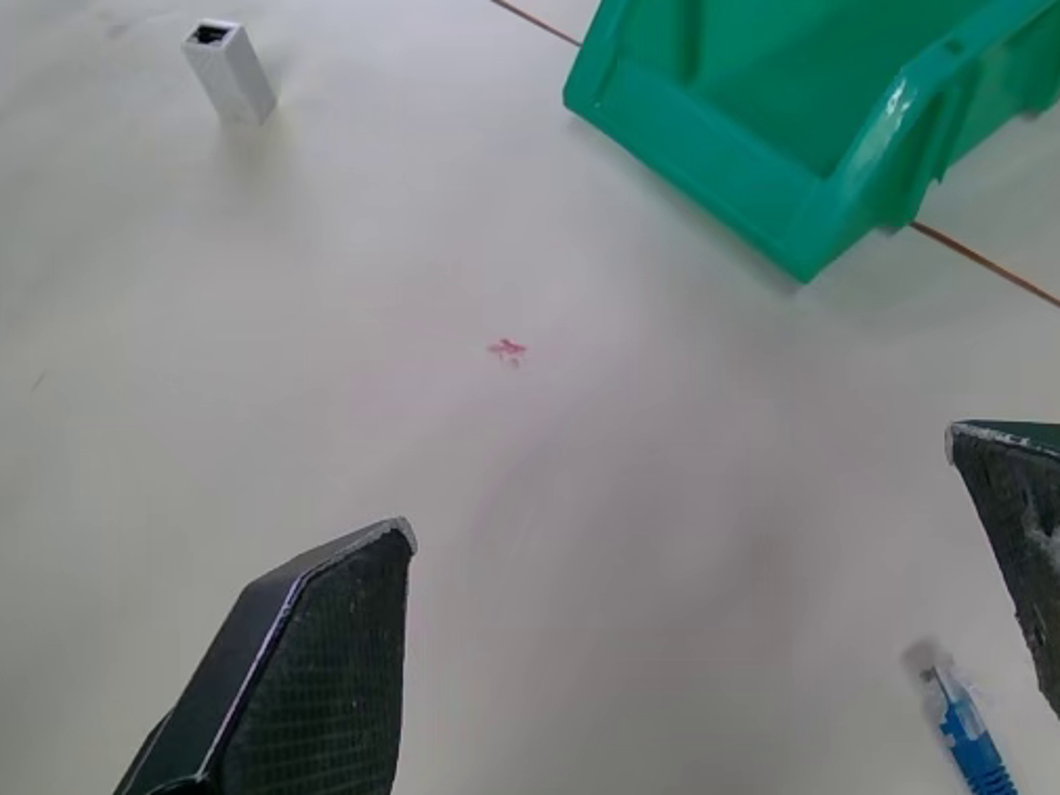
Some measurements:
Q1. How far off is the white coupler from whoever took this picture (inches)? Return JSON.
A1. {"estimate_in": 12.0}

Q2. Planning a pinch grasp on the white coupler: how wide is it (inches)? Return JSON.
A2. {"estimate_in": 1.0}

